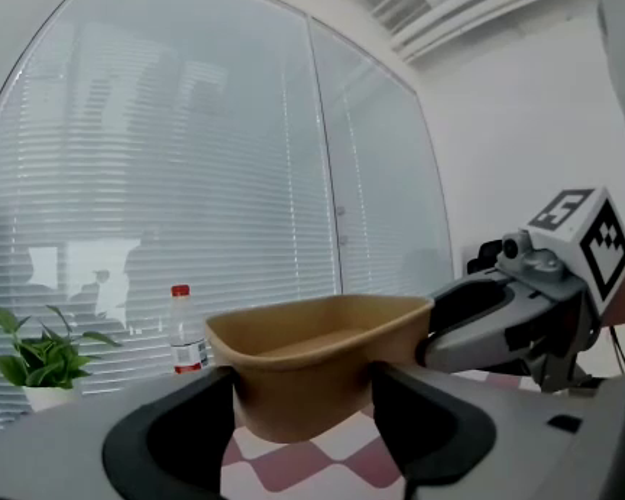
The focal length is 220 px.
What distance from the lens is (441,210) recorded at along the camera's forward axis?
1.444 metres

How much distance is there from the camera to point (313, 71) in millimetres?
854

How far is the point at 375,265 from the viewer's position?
896mm

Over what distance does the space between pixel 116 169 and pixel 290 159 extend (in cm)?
51.1

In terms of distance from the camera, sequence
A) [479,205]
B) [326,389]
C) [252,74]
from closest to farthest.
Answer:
[326,389], [252,74], [479,205]

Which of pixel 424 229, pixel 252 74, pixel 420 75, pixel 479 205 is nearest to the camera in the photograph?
pixel 252 74

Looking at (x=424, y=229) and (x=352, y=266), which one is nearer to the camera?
(x=352, y=266)

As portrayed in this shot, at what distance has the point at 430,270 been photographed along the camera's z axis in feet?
3.975

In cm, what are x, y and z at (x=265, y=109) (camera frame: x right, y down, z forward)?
(-15.9, -49.1, 68.2)

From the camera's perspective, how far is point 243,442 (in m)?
0.226

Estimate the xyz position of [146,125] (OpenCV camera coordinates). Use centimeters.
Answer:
(-43.3, -34.1, 45.5)

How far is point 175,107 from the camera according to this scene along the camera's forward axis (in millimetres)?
503

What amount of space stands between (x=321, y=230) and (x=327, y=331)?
1.979 feet

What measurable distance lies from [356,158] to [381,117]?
1.466ft

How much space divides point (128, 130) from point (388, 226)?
1020mm

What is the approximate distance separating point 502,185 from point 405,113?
34.12 inches

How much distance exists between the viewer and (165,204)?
47.4 centimetres

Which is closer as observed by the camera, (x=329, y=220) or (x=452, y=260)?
(x=329, y=220)

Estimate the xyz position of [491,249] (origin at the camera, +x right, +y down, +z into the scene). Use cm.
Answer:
(128.2, -2.4, 132.7)

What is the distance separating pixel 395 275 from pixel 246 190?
744mm

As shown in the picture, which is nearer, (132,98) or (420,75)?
(132,98)

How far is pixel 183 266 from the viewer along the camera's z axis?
1.578 feet

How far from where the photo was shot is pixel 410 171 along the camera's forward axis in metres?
1.216
